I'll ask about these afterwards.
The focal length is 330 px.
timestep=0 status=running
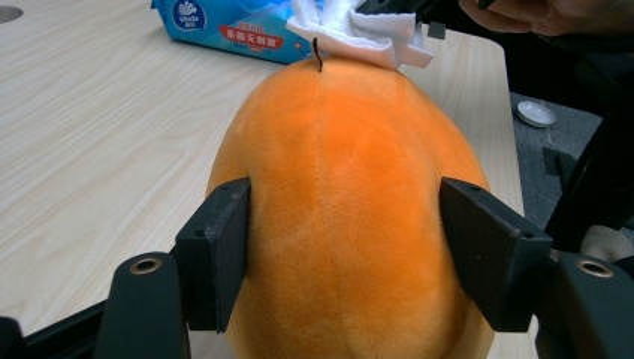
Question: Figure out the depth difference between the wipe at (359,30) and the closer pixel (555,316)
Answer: approx. 2.2 inches

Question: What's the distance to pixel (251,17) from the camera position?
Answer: approx. 11.2 inches

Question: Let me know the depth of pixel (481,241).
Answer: approx. 2.9 inches

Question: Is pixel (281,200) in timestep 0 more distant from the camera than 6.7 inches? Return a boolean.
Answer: false

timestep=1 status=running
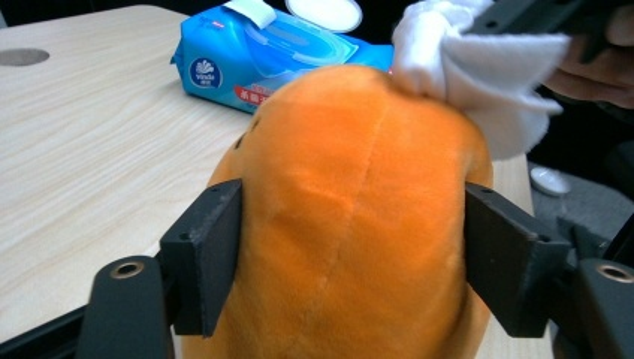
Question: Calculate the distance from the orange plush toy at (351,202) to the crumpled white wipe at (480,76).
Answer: approx. 1.9 inches

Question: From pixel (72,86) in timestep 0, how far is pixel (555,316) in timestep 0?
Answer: approx. 13.1 inches

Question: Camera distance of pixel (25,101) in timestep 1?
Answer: approx. 11.0 inches

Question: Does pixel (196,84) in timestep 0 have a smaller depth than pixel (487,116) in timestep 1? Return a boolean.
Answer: false

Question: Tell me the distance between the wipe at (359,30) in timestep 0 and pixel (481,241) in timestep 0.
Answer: approx. 3.3 inches

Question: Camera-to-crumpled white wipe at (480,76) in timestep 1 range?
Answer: approx. 3.3 inches

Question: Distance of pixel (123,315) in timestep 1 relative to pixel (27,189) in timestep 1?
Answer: approx. 8.8 inches

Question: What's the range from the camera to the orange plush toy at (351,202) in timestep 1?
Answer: approx. 2.9 inches

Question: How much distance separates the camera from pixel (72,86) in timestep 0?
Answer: approx. 10.3 inches

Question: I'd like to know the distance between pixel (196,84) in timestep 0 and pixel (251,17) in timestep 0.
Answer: approx. 3.0 inches

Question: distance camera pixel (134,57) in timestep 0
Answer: approx. 11.8 inches

